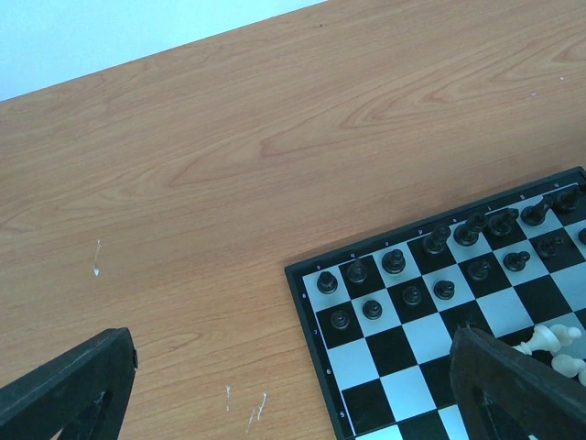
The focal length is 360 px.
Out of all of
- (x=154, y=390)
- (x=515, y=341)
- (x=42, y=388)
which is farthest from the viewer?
(x=154, y=390)

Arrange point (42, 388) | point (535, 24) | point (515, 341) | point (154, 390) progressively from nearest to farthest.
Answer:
1. point (42, 388)
2. point (515, 341)
3. point (154, 390)
4. point (535, 24)

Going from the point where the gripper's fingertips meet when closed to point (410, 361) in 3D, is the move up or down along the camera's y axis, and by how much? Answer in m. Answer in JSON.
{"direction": "down", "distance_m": 0.074}

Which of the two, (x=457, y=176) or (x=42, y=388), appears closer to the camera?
(x=42, y=388)

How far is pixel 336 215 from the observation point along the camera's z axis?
1.147ft

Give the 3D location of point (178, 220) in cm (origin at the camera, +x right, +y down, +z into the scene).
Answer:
(-11.6, -0.1, 37.3)

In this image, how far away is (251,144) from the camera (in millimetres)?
396

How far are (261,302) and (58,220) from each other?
25.4cm

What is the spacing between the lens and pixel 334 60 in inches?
16.65

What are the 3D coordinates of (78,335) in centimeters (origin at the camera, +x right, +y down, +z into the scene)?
(-20.4, 10.9, 34.2)

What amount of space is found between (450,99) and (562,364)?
0.27m

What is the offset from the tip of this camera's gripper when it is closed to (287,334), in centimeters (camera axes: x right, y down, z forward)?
(-0.2, 6.4, 21.9)

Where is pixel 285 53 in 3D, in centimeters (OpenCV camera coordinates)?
(-0.5, -20.7, 43.9)

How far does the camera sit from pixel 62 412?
68 millimetres

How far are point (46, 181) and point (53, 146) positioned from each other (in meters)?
0.05

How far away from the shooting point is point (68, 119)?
45.3 cm

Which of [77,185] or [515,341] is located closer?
[515,341]

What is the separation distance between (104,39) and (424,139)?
405 mm

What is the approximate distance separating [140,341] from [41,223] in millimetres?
190

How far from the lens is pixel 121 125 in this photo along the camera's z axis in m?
0.43

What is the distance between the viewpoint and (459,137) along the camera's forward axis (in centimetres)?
36.1

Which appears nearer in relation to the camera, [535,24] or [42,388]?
[42,388]

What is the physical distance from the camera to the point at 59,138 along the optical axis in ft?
1.45

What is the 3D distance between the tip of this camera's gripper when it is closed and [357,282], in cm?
21.5

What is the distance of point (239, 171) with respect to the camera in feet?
1.26

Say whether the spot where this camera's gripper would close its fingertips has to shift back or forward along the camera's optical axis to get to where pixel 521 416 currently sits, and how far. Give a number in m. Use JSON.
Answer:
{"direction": "back", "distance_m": 0.028}

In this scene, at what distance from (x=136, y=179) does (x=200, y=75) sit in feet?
0.51
